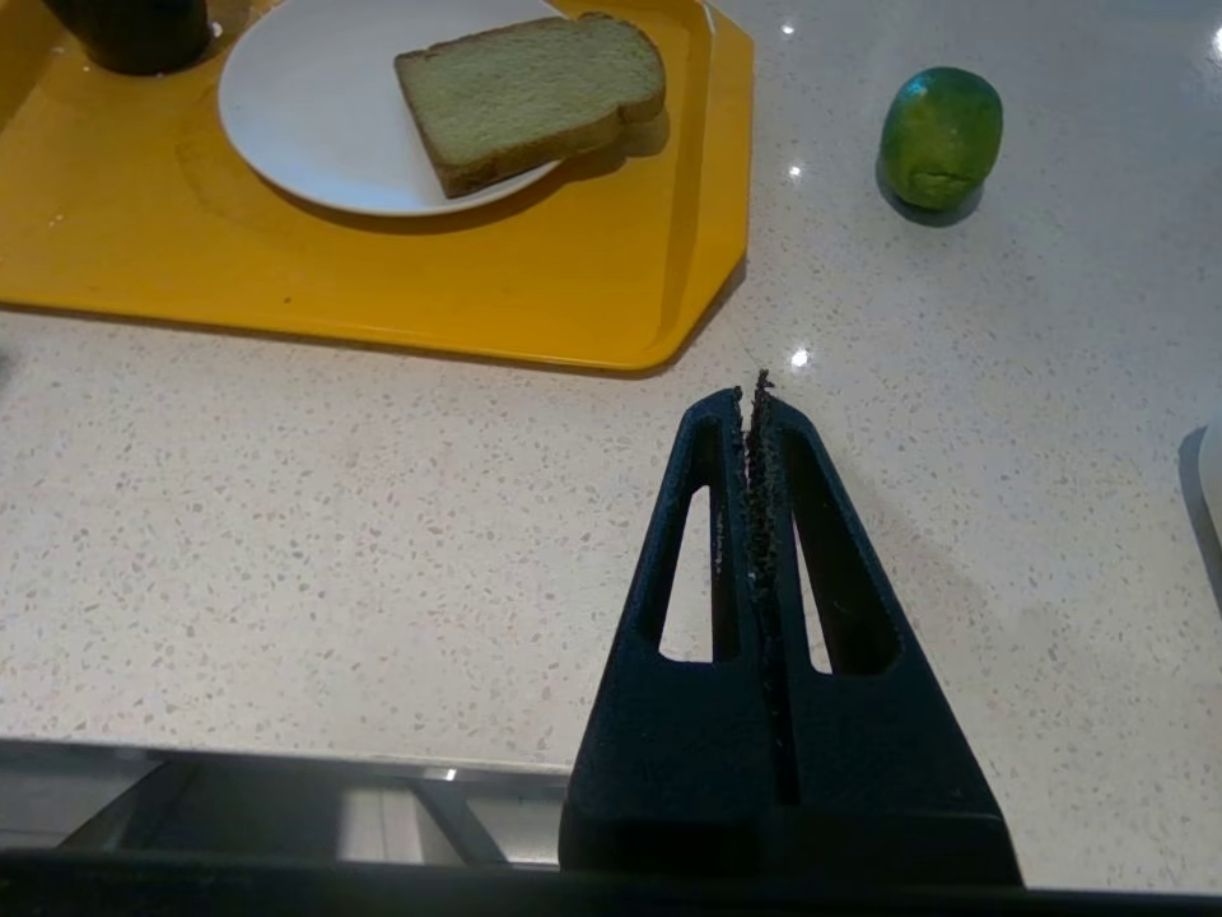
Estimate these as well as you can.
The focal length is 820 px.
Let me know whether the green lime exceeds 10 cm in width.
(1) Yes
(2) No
2
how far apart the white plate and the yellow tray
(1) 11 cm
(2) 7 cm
1
